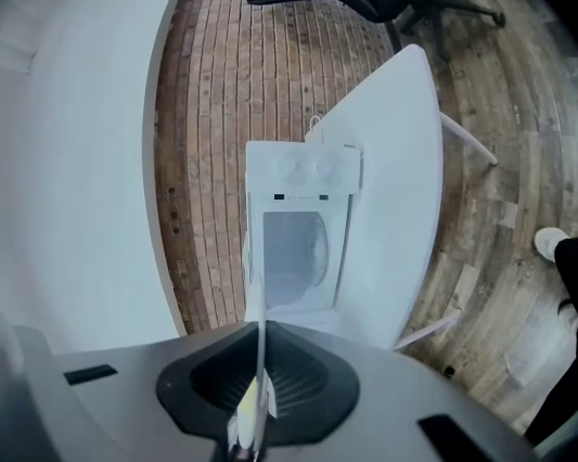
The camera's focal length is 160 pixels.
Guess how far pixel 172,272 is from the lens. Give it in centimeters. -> 71.7 cm
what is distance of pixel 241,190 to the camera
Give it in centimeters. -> 70.9 cm
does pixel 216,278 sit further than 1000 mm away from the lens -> no
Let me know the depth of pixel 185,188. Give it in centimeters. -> 64.8 cm
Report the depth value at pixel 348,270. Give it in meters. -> 0.423 m
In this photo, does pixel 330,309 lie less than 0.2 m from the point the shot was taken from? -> no
